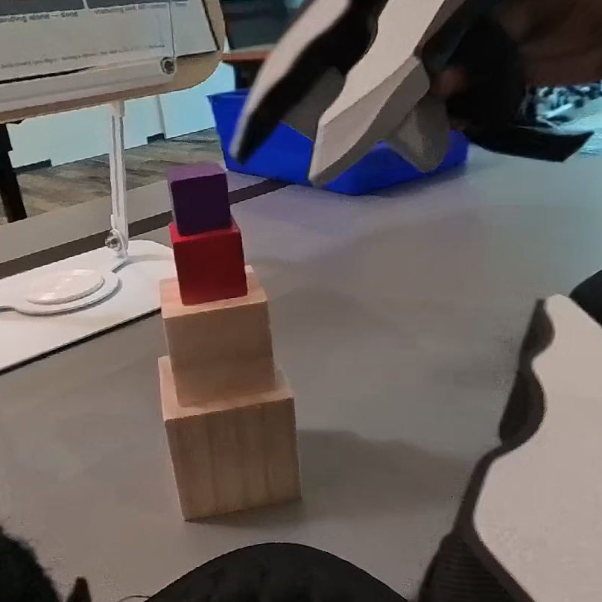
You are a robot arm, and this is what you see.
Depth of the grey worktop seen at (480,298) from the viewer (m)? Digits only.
0.417
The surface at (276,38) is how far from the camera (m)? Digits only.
3.304
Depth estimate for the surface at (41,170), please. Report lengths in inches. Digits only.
183.3
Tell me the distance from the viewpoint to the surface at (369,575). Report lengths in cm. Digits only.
19.7
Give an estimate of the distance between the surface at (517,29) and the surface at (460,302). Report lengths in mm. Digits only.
178
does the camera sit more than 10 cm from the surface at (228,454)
Yes.
